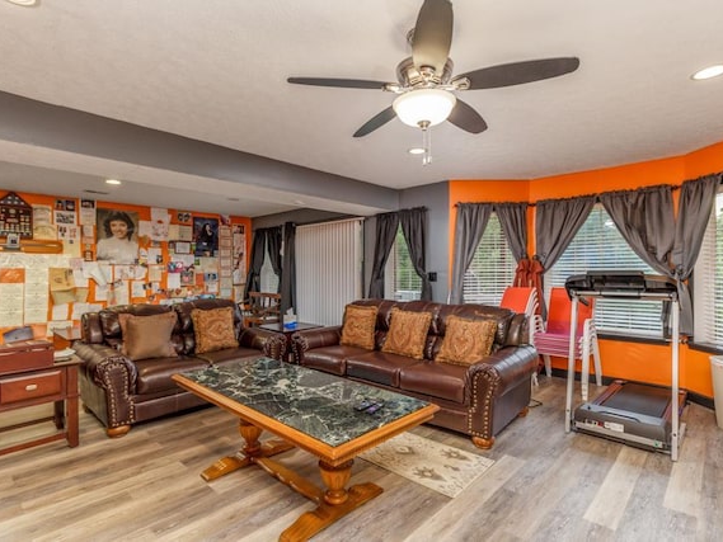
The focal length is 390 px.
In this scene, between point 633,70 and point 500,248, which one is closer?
point 633,70

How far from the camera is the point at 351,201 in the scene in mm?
4934

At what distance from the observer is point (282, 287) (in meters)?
7.12

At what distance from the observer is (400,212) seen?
5438 millimetres

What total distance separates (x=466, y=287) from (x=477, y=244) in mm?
584

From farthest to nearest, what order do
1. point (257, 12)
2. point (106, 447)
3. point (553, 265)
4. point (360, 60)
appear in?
point (553, 265)
point (106, 447)
point (360, 60)
point (257, 12)

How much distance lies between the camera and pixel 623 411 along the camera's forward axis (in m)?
3.15

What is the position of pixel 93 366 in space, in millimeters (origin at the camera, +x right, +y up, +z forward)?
(-2168, -772, 3165)

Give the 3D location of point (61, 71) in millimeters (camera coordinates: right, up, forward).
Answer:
(-1745, 1161, 2277)

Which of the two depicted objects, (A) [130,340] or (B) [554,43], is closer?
(B) [554,43]

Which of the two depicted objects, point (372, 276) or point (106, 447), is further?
point (372, 276)

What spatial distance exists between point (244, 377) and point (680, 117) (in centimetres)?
378

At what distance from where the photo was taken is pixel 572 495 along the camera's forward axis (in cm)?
232

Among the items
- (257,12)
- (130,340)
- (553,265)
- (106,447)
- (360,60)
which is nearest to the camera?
(257,12)

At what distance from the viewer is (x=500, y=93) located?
2.55m

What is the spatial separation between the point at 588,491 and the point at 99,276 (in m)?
6.49

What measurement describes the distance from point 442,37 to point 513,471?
2573 mm

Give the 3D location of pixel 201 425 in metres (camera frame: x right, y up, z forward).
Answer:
(-1.34, -1.30, 3.29)

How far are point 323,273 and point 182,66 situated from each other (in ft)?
14.8

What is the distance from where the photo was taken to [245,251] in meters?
7.81

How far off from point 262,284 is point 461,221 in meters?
4.37

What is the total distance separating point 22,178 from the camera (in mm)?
4464

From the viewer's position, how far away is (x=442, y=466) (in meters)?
2.64
